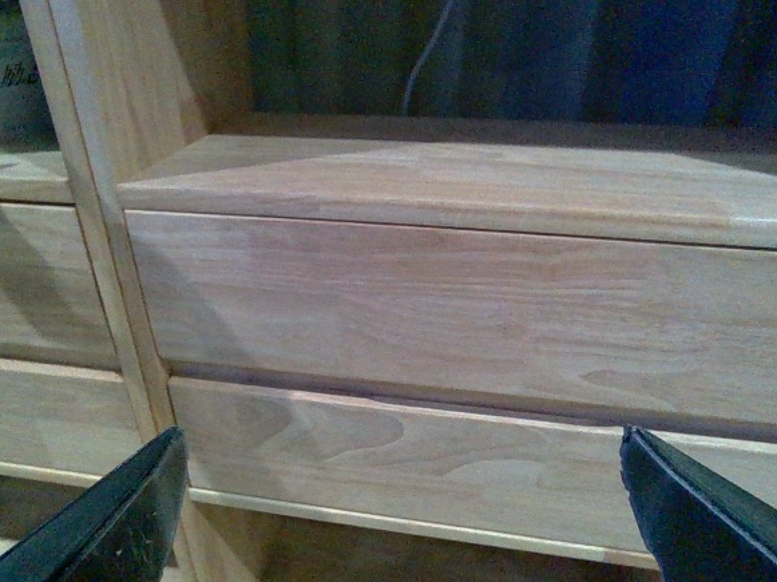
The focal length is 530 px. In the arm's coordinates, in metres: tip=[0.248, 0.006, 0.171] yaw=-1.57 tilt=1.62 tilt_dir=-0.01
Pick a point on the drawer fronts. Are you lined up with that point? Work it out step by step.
Drawer fronts: at (464, 308)
Going straight down, the gripper lands at: (397, 575)
Offset right in the picture ≈ 0.065 m
Offset up in the picture ≈ 0.259 m
Picture right, in the arm's axes = (cos(yaw), sin(yaw)) = (cos(-1.57), sin(-1.57)) = (0.001, -1.000)
Picture up, in the arm's axes = (-sin(yaw), cos(yaw)) = (1.000, 0.001)
Move = offset right * picture right + offset up * picture up = 0.065 * (0.001, -1.000) + 0.259 * (1.000, 0.001) = (0.259, -0.065) m
Goal = tip + move = (0.248, 0.006) + (0.259, -0.065) = (0.507, -0.059) m
Length of the move = sqrt(0.259^2 + (-0.065)^2) = 0.267 m
Lined up (within 0.02 m)? 0.267 >= 0.02, so no
